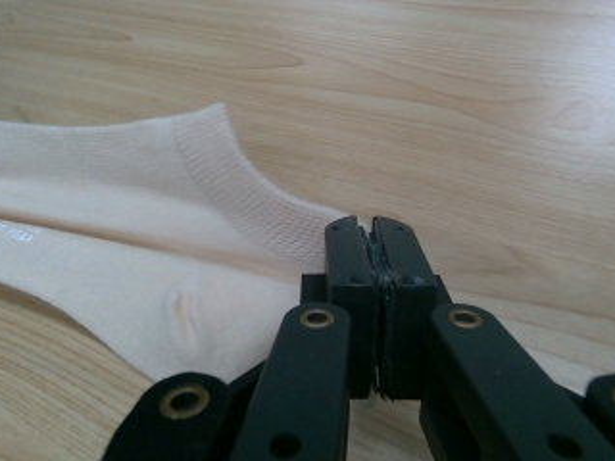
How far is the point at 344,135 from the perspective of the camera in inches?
5.88

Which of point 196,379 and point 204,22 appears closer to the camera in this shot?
point 196,379

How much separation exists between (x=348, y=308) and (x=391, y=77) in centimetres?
11.4

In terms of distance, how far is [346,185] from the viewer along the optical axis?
138 millimetres

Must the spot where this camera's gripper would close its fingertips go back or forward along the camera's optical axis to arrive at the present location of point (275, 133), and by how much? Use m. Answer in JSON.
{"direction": "forward", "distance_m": 0.046}

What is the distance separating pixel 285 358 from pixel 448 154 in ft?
0.324

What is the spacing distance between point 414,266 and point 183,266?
0.212 ft

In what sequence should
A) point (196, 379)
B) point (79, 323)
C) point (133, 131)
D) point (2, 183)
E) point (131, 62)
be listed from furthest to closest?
1. point (131, 62)
2. point (2, 183)
3. point (133, 131)
4. point (79, 323)
5. point (196, 379)

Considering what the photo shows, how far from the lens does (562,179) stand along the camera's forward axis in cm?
12.1

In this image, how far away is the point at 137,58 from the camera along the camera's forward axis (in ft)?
0.673

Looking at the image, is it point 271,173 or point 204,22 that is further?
point 204,22

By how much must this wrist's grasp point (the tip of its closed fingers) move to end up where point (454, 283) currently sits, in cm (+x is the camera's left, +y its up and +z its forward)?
(-2.5, -0.8, 0.1)

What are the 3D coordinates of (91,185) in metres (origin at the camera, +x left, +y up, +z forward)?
(0.076, 0.016, 0.152)

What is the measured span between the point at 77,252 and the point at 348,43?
0.132 meters

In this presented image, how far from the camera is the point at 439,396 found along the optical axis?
7.1cm

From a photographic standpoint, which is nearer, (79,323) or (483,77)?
(79,323)

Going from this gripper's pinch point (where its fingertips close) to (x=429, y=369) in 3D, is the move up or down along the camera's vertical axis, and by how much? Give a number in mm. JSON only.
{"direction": "down", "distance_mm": 19}

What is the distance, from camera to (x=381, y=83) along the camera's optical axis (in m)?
0.160

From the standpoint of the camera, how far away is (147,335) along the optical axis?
0.102 metres

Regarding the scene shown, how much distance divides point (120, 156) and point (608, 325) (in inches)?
6.06

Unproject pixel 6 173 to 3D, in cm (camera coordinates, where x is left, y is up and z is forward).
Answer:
(11.7, 2.2, 16.8)

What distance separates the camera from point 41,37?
236mm

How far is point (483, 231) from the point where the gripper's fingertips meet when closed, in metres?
0.037

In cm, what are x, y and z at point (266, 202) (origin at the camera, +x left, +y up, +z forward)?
(1.1, 0.8, 11.8)

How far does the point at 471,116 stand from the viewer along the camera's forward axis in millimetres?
142

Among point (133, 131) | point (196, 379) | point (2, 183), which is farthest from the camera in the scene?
point (2, 183)

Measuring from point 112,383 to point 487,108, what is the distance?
0.147 m
